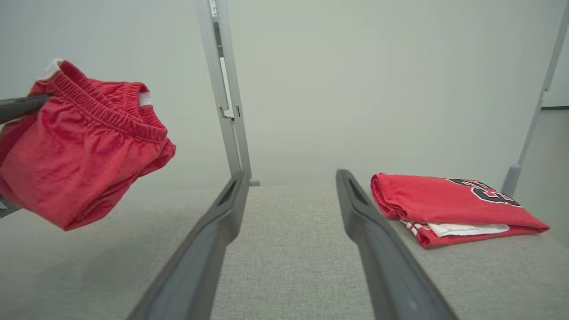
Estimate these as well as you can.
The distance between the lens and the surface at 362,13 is five hundred eighty-six millimetres.
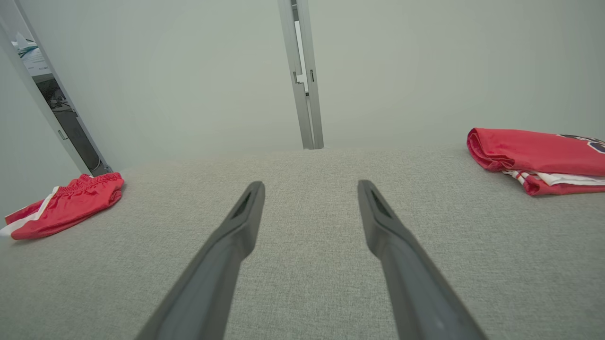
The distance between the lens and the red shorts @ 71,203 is four hundred twenty-one millimetres.
